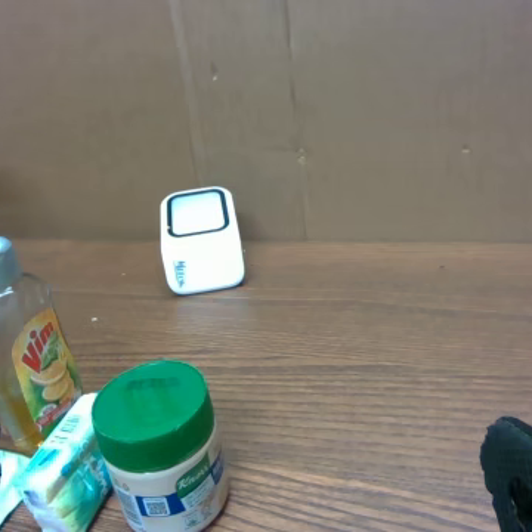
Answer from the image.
<question>How far does the camera sit from the jar? (in cm)</question>
<answer>26.3 cm</answer>
<question>Would the hand remain short of the yellow bottle following a 12 cm forward move along its axis? (yes/no)</question>
<answer>yes</answer>
<question>Should the end effector go left or right so it's aligned with the jar?</question>
<answer>left</answer>
<question>In which lateral direction, left or right, does the yellow bottle sit relative to the gripper?</question>
<answer>left</answer>
